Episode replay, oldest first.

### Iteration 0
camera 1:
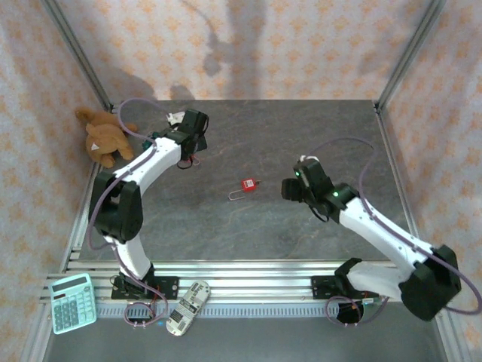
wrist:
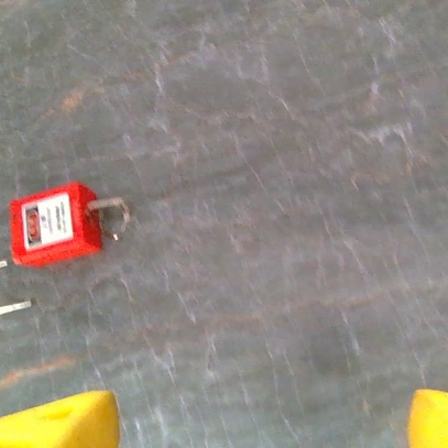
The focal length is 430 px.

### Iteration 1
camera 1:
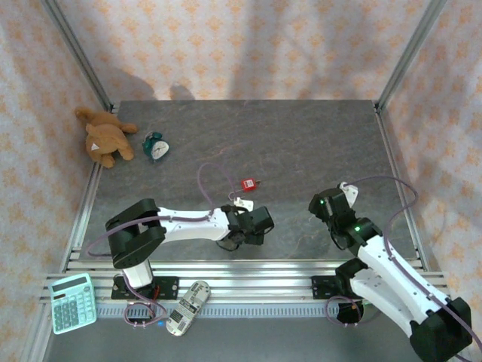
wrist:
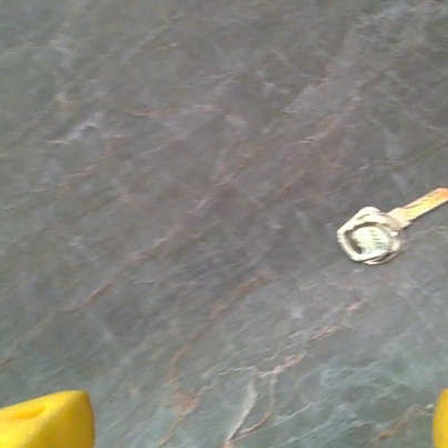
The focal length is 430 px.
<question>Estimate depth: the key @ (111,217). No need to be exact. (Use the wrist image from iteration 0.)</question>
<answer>That's 26 centimetres.</answer>
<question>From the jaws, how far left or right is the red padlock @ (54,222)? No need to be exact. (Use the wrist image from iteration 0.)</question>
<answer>That's 12 centimetres to the left.</answer>
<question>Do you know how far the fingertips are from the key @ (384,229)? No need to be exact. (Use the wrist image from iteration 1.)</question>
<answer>Something like 12 centimetres.</answer>
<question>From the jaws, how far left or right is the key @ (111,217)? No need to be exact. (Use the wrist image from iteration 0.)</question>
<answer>That's 9 centimetres to the left.</answer>
